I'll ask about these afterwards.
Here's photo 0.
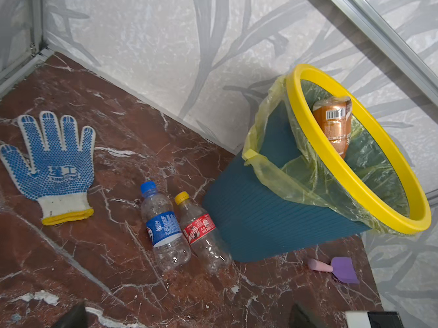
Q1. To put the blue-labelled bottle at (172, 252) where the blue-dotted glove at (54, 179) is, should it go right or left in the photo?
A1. left

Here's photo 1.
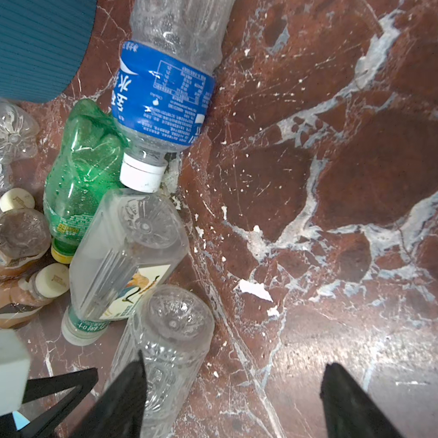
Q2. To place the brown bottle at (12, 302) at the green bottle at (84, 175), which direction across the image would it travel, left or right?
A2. right

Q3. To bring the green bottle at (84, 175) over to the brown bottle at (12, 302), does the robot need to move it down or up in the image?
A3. down

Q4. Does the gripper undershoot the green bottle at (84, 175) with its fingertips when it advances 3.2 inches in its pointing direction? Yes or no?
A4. yes

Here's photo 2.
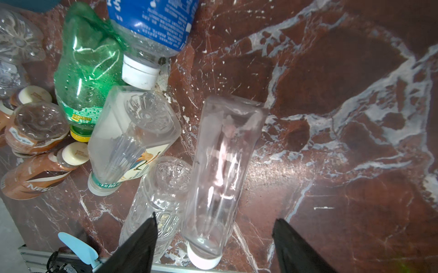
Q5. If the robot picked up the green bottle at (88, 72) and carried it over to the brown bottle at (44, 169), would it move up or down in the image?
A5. down

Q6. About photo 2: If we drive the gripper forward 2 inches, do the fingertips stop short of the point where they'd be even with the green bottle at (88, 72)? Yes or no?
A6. yes

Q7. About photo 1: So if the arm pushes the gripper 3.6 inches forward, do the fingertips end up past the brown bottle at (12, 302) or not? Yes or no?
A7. no

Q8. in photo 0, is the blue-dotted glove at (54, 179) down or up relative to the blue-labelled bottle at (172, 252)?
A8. up

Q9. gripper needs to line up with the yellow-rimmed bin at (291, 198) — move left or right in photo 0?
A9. right

